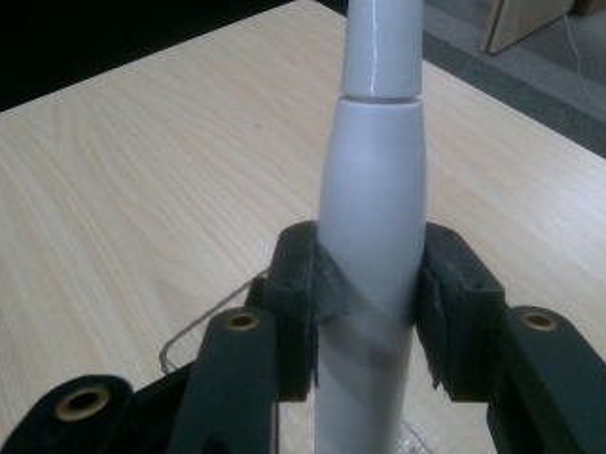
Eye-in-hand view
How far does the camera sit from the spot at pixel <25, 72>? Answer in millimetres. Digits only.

560

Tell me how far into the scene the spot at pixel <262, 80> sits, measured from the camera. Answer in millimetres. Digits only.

439

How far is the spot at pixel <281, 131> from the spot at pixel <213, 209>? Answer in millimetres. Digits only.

106

